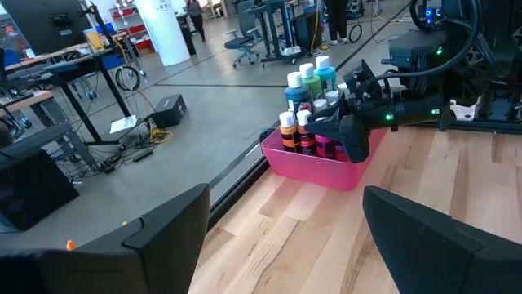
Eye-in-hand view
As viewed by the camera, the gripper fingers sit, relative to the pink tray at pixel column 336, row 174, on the left.
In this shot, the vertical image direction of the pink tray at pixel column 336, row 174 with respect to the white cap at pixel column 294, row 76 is down.
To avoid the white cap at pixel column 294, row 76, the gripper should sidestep left.
